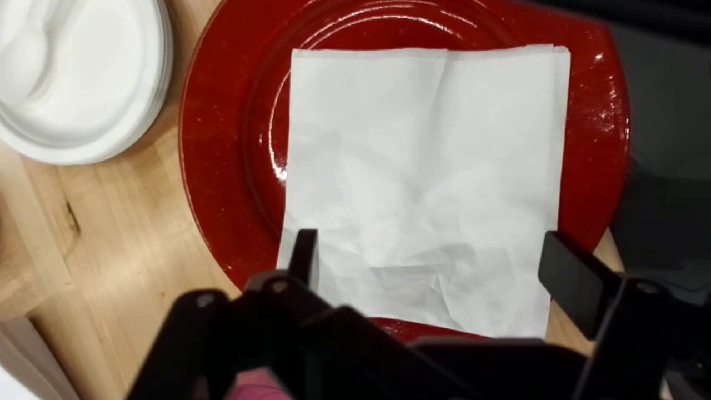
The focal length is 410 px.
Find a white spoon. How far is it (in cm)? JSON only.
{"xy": [23, 53], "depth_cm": 27.8}
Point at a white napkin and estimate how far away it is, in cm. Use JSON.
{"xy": [428, 126], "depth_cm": 24.7}
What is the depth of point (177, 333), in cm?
9.3
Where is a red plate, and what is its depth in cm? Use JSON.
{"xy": [235, 95], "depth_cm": 26.0}
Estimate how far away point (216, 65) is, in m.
0.254
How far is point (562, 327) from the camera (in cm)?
25.5
